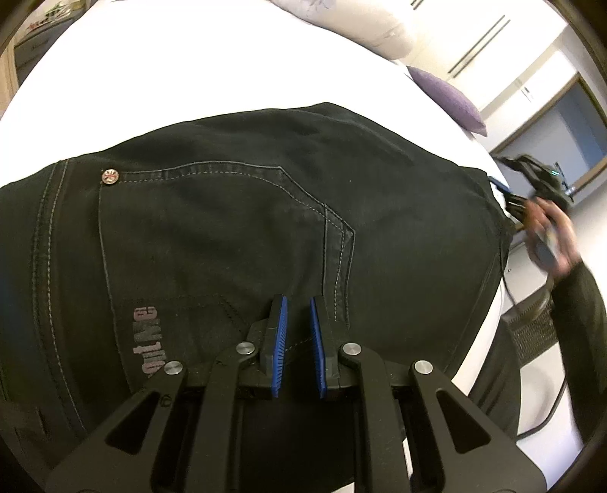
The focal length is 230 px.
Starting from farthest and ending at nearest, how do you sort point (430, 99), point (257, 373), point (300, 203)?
point (430, 99) → point (300, 203) → point (257, 373)

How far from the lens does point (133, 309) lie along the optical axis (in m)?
0.084

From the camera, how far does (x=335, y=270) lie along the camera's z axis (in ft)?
0.459

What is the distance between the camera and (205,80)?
191 mm

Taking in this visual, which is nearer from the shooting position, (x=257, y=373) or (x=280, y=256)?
(x=257, y=373)

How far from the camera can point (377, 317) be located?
140 mm

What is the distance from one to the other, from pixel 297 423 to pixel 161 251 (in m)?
0.111

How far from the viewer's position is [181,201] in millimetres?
113

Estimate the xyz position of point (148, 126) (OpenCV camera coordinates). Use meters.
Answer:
(-0.123, -0.098, 0.141)

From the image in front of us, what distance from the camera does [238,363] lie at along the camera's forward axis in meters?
0.069

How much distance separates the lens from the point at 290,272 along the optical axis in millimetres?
127

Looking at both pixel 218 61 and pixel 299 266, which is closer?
pixel 299 266

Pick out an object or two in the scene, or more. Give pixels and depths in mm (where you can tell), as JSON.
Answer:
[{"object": "white bed", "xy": [189, 64], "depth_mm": 196}, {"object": "purple cushion", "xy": [449, 99], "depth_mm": 655}, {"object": "metal rivet", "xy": [110, 177], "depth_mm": 94}, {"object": "black jeans", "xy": [235, 235], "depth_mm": 121}, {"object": "white pillow", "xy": [352, 22]}]

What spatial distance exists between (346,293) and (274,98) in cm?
21.8

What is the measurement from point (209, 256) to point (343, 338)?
74 millimetres

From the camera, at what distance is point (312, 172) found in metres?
0.159

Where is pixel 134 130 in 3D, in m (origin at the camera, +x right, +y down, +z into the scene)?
(-0.133, -0.095, 0.134)

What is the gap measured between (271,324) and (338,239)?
7.7cm
